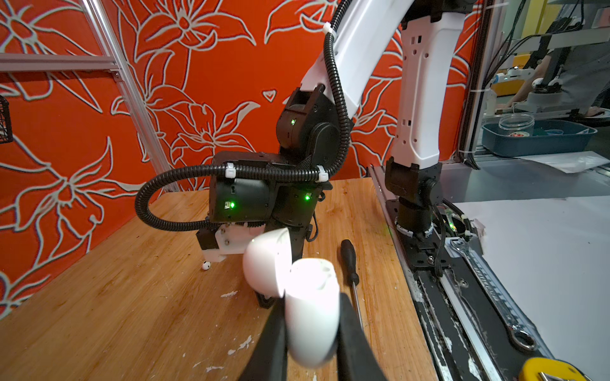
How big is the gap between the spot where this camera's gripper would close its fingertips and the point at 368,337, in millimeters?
243

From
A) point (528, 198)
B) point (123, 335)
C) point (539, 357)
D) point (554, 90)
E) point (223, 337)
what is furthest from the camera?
point (554, 90)

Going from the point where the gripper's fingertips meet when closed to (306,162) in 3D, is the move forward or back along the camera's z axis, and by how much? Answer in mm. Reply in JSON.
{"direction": "forward", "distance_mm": 124}

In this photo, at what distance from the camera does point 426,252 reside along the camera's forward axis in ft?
1.23

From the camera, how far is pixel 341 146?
0.727 feet

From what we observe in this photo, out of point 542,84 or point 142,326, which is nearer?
point 142,326

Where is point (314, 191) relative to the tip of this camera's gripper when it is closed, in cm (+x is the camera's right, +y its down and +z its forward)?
(0.6, -4.2, 15.2)

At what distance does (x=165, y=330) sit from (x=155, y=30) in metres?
0.71

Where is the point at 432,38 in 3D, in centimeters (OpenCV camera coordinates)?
(15.5, -17.0, 26.9)

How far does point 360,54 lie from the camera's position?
0.23 meters

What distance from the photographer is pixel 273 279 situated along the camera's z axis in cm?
8.1

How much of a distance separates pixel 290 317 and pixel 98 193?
29.91 inches

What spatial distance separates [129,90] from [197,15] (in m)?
0.31

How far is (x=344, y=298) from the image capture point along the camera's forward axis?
0.287 feet

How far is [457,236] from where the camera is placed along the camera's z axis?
0.41m

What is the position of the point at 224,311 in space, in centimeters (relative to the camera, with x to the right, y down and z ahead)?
(-13.5, 19.0, 33.7)

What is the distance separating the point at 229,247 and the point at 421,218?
0.33m

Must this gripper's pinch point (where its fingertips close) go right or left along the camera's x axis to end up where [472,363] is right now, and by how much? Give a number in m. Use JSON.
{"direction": "right", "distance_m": 0.188}

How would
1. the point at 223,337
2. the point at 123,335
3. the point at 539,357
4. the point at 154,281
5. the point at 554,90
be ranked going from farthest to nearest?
the point at 554,90 > the point at 154,281 > the point at 123,335 > the point at 223,337 > the point at 539,357

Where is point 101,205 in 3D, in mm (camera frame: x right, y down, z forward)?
(-571, 58, 583)

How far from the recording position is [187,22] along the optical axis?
58.8 cm

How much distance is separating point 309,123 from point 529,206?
1.751 ft

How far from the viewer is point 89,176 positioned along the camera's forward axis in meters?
0.56

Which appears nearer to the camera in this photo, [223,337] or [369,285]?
[223,337]

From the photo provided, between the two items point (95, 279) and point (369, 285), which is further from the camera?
point (95, 279)

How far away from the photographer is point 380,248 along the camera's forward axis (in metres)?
0.41

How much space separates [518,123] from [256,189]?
34.96 inches
